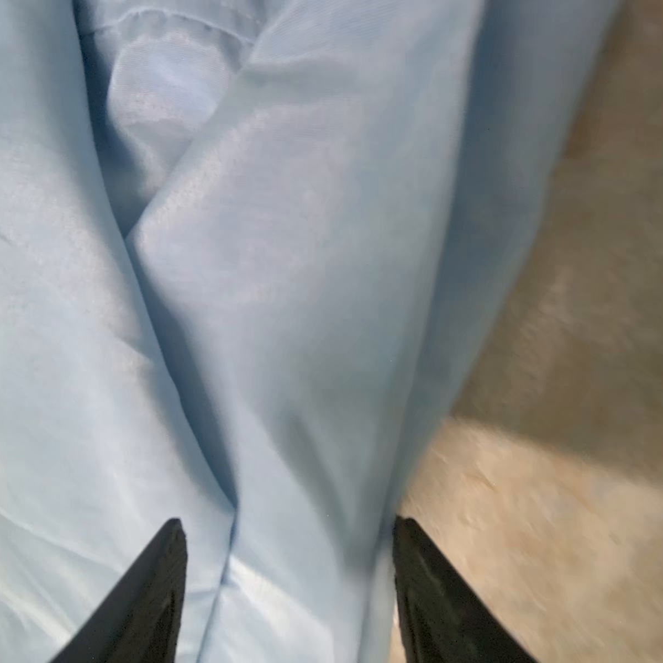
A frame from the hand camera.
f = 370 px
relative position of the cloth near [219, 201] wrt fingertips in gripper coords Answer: 1.9 centimetres to the left; 6.8 centimetres up; 5.9 centimetres forward
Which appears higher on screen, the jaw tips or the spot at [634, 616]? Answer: the jaw tips
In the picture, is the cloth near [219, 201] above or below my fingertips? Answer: above
